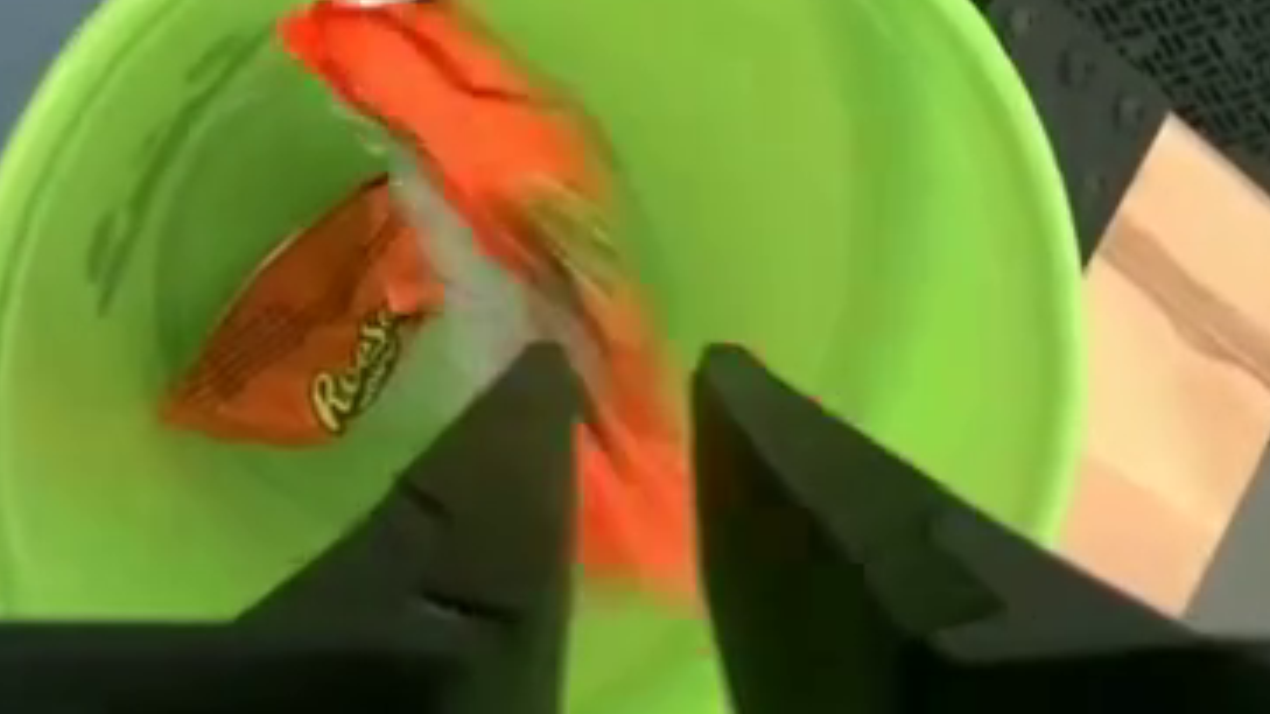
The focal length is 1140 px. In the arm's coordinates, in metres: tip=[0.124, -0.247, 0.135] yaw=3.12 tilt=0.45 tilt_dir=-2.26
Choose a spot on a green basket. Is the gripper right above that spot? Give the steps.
Green basket: pixel (946, 155)
Spot straight below the gripper: (429, 286)
Offset right in the image ≈ 0.060 m
Offset up in the image ≈ 0.024 m
Image right, in the arm's axes = (cos(yaw), sin(yaw)) = (cos(3.12), sin(3.12)) = (-1.000, 0.022)
Image up, in the arm's axes = (-sin(yaw), cos(yaw)) = (-0.022, -1.000)
Move = offset right × image right + offset up × image up = 0.060 × (-1.000, 0.022) + 0.024 × (-0.022, -1.000) = (-0.061, -0.023) m
New position = tip + move = (0.124, -0.247) + (-0.061, -0.023) = (0.063, -0.270) m
Distance to move = √((-0.061)² + (-0.023)²) = 0.065 m
Lined up (within 0.02 m)? 0.065 ≥ 0.02, so no
